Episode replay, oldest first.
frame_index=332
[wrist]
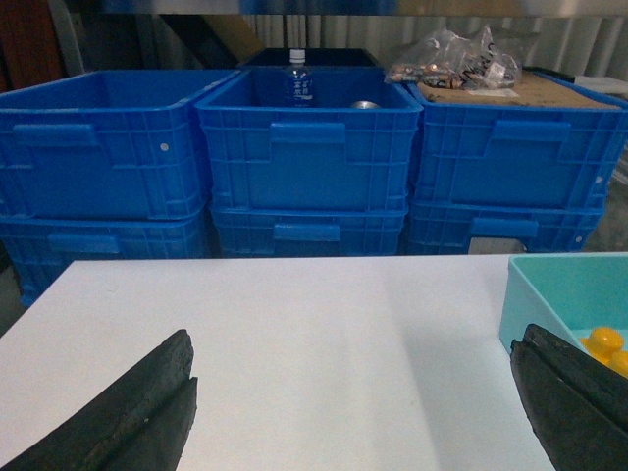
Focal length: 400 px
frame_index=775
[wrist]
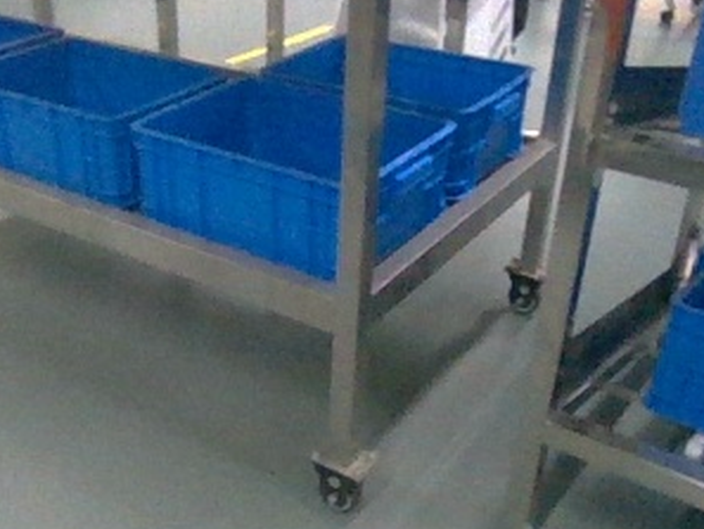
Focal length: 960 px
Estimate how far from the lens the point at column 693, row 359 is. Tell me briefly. Estimated at 130.5 cm.
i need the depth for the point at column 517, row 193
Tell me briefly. That's 179.7 cm.
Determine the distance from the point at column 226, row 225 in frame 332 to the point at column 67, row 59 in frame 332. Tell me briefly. Looks like 60.5 cm.
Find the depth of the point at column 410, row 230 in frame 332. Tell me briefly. 68.1 cm or so.
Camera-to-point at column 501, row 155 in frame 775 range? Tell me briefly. I'd estimate 180.0 cm.
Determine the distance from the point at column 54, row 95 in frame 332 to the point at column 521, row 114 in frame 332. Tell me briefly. Roughly 75.9 cm.
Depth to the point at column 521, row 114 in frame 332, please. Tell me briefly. It's about 57.2 cm away.
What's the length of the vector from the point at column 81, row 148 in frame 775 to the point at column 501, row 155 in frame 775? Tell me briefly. Around 75.4 cm, point to point.
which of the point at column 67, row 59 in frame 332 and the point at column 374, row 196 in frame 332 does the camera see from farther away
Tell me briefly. The point at column 67, row 59 in frame 332 is farther.
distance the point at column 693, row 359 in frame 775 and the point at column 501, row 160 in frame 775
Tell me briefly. It's about 62.6 cm.
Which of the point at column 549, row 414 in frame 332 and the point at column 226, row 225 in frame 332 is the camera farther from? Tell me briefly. The point at column 226, row 225 in frame 332 is deeper.
